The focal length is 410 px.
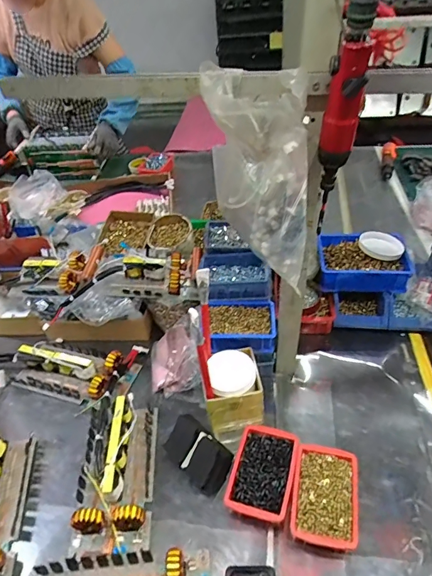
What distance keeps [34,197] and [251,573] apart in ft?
4.242

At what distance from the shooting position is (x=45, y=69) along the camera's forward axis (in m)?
1.562

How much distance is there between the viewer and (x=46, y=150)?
1.613m

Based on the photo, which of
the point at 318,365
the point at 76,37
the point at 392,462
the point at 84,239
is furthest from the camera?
the point at 76,37

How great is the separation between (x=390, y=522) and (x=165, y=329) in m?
0.584

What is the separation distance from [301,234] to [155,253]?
555 millimetres

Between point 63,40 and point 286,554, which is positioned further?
point 63,40

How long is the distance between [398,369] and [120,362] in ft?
2.052

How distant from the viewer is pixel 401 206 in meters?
1.348

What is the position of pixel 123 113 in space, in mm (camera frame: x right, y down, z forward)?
(-347, -656, 1552)

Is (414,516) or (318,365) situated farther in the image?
(318,365)

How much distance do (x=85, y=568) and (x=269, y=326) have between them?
1.656ft

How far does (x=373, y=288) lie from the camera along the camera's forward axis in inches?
37.30

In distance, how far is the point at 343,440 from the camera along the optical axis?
0.779 meters

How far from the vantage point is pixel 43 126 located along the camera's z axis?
169.2 centimetres

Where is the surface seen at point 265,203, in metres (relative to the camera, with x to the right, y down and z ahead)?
(0.060, -0.102, 0.498)

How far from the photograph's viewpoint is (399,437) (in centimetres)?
76.6

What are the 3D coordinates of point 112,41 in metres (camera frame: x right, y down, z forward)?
(-0.374, -0.892, 1.497)

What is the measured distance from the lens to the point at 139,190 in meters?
1.513

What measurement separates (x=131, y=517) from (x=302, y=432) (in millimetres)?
348

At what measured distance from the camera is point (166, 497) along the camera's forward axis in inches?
28.25

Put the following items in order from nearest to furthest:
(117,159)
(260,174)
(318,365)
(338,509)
(260,174)
(338,509)
(318,365)
(117,159)
